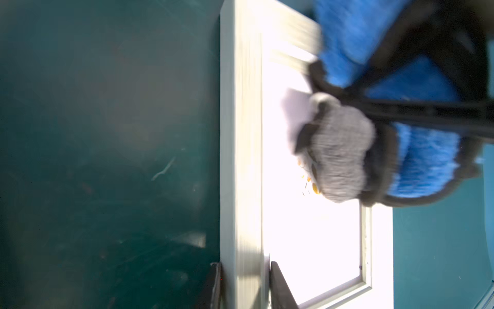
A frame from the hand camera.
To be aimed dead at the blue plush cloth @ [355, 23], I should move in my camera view up.
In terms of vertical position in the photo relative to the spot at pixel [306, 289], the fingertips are further up.
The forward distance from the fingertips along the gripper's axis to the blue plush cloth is 0.039 m.
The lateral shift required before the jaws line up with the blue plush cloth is 0.053 m to the right.
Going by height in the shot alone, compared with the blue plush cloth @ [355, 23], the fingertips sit lower.
